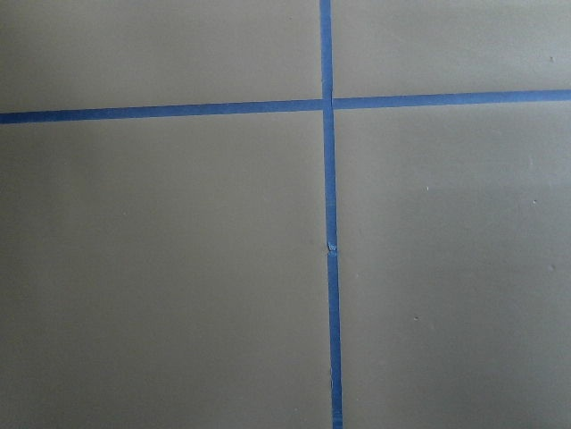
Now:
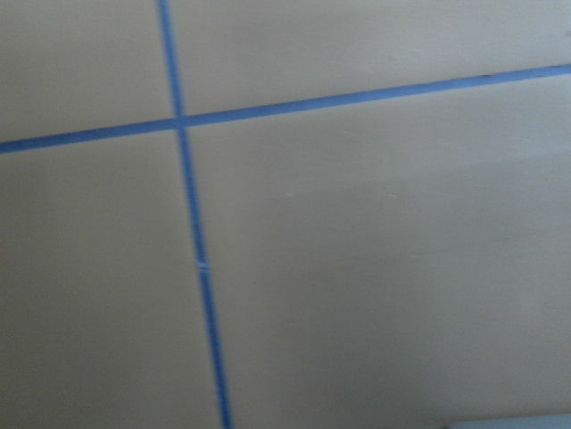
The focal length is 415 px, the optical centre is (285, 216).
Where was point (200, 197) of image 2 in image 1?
[338, 181]
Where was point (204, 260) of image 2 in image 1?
[335, 243]
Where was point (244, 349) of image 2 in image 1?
[363, 336]
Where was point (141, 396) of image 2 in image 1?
[258, 367]
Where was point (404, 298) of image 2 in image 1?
[532, 307]
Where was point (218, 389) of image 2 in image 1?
[332, 372]
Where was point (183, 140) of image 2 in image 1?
[329, 122]
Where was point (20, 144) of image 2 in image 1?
[175, 111]
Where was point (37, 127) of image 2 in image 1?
[193, 96]
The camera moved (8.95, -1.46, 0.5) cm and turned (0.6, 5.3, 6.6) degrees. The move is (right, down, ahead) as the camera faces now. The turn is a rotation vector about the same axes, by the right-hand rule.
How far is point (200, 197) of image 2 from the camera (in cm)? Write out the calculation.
Same point in image 1: (338, 181)
Lens distortion: small
Corrected for the turn = (338, 181) rotated by (-0.6, -5.3, -6.6) degrees = (295, 182)
Shift in x = 295 - 200 = 95 px
Pixels from centre = 295 - 285 = 10 px
Depth = (focal length × move right - pixels from centre × move ahead) / shift = (415 × 8.95 - 10 × 0.5) / 95 = (3714.25 - 5) / 95 = 3709.25 / 95 = 39.0 cm
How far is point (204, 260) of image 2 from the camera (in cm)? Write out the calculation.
Same point in image 1: (335, 243)
Lens distortion: small
Corrected for the turn = (335, 243) rotated by (-0.6, -5.3, -6.6) degrees = (299, 243)
Shift in x = 299 - 204 = 95 px
Pixels from centre = 299 - 285 = 14 px
Depth = (focal length × move right - pixels from centre × move ahead) / shift = (415 × 8.95 - 14 × 0.5) / 95 = (3714.25 - 7) / 95 = 3707.25 / 95 = 39.0 cm
